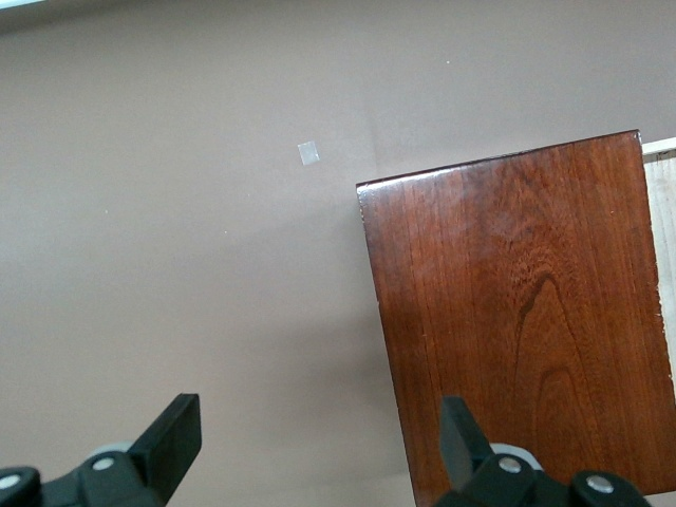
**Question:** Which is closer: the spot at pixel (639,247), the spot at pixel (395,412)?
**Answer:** The spot at pixel (639,247) is closer.

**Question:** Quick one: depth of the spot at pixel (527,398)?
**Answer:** It's roughly 0.384 m from the lens.

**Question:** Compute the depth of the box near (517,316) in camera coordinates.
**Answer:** Around 0.376 m.

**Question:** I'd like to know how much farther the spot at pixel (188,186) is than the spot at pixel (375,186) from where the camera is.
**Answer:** The spot at pixel (188,186) is 0.222 m farther back.

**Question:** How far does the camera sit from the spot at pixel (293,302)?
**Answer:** The depth is 0.605 m.

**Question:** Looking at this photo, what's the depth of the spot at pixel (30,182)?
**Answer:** Maybe 0.612 m.

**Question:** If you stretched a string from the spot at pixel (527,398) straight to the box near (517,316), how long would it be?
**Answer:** Around 0.081 m.

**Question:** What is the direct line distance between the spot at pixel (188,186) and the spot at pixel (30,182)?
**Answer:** Around 0.246 m, point to point.

